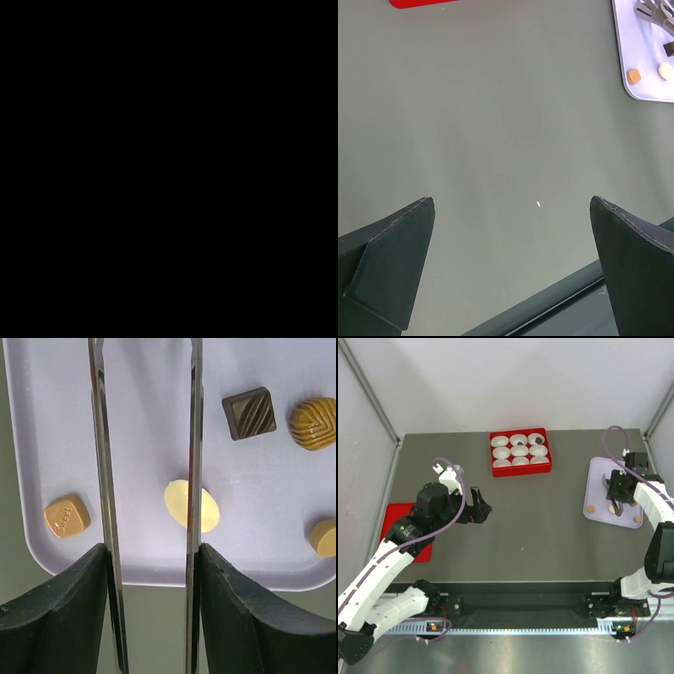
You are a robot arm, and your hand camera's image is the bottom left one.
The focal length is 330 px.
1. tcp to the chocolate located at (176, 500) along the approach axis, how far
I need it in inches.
approximately 2.3 inches
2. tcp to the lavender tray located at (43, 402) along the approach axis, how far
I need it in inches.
approximately 4.0 inches
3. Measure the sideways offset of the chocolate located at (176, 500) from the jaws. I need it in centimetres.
1.4 centimetres to the right
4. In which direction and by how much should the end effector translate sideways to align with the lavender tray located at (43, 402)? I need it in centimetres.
7.0 centimetres to the left
